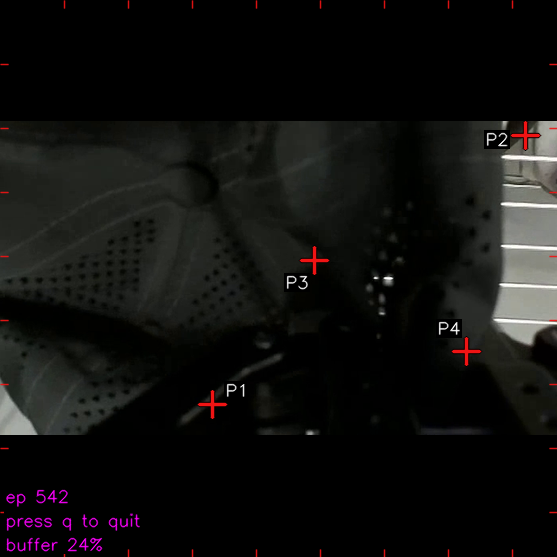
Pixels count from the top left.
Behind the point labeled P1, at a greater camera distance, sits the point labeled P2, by 514mm.
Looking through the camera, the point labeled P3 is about 149mm away.
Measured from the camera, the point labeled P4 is 115mm away.
